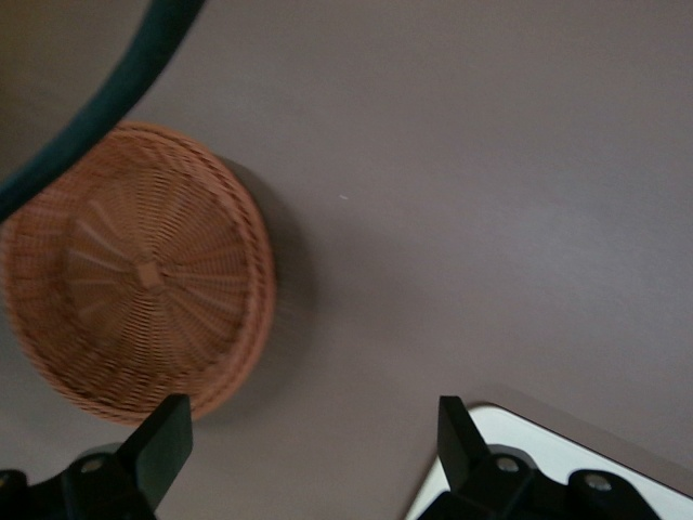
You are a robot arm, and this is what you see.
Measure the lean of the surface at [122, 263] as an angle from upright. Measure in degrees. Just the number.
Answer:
90
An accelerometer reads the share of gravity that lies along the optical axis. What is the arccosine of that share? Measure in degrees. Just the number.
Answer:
12
